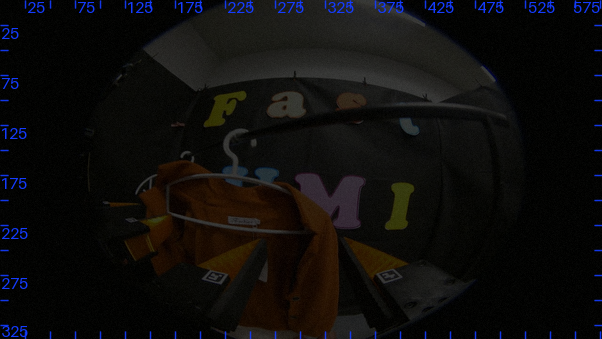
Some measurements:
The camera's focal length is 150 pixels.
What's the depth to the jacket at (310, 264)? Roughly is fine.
8 inches
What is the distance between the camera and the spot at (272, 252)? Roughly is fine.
10 inches
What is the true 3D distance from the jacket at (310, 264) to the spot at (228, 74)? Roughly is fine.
83 inches
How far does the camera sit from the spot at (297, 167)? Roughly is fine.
29 inches
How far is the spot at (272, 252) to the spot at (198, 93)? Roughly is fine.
56 inches
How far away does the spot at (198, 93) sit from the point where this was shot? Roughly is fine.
34 inches
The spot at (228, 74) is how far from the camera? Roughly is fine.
51 inches
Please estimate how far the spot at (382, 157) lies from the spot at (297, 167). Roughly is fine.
18 inches
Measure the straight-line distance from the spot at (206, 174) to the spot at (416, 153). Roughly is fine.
39 inches
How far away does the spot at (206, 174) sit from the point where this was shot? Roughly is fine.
9 inches
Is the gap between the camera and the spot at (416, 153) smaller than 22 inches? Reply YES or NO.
NO
